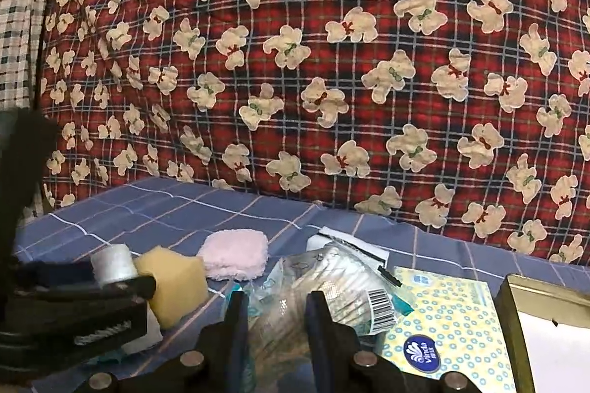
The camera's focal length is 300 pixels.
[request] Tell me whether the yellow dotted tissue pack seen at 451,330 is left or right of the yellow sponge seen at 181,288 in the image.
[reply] right
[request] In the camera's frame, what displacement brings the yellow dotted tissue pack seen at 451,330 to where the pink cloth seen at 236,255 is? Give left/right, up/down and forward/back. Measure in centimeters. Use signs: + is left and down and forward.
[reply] +15, -4, +13
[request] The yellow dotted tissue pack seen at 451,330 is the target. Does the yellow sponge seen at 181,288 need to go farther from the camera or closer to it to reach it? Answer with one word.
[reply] closer
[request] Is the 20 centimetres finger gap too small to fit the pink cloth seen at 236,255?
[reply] No
